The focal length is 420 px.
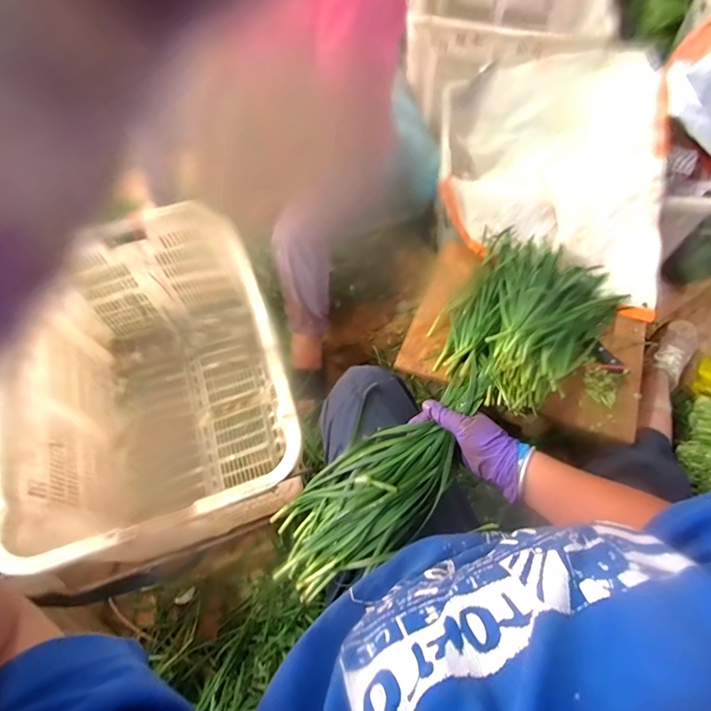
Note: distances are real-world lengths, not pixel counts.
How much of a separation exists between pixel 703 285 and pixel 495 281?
716mm

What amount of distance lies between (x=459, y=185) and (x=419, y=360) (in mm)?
443

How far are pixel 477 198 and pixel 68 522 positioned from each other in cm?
110.6

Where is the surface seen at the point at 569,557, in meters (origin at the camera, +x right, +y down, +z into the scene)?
(0.139, 0.131, 0.274)

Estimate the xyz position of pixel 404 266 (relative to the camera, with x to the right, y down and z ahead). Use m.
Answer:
(0.154, -0.277, 1.322)

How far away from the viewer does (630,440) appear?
0.76m

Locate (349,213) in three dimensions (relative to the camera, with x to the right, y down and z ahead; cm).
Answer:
(-1.8, -44.2, 131.0)

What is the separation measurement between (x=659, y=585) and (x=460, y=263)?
0.85 m

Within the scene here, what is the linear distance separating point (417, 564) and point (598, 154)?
1.01m

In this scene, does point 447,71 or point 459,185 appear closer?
point 459,185

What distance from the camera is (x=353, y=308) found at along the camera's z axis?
140.0 centimetres

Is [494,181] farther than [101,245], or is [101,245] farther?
[494,181]

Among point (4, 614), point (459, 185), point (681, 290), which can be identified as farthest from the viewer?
point (681, 290)

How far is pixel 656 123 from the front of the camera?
2.812ft

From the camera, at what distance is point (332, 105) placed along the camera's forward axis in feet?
3.68

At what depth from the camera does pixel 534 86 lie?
1.22 m

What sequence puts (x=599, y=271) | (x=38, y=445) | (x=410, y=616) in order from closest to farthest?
(x=410, y=616) → (x=38, y=445) → (x=599, y=271)

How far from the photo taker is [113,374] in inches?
49.12

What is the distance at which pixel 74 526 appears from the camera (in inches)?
31.59

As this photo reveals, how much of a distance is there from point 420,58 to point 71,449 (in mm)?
1337

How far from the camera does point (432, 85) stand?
1247 mm

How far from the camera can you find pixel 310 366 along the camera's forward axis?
1039mm
